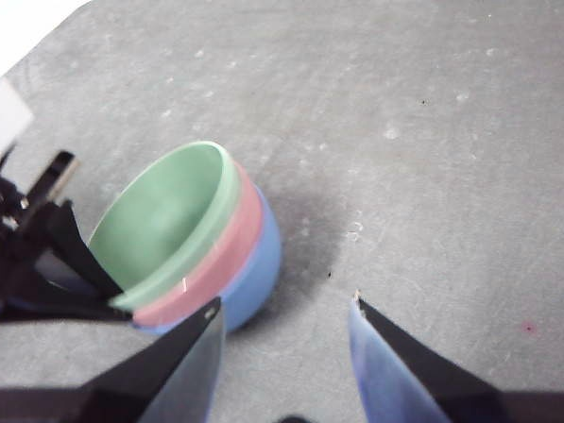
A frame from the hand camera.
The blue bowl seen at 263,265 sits 17.7 centimeters from the gripper's fingertips.
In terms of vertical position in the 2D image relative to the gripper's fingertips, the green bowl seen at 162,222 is further up.
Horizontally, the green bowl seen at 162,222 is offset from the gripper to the left.
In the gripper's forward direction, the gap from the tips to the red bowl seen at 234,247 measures 14.8 centimeters.
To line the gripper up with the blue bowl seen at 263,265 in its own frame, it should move 1.7 centimeters to the left and 6.7 centimeters down.
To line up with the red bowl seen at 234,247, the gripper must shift left.
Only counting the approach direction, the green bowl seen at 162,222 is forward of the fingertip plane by 24.2 centimeters.
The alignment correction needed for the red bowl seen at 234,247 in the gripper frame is 3.5 centimeters to the left and 4.6 centimeters down.
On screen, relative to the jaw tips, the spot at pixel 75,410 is lower.
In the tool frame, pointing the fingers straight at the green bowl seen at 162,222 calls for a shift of 11.2 centimeters to the left and 6.3 centimeters down.
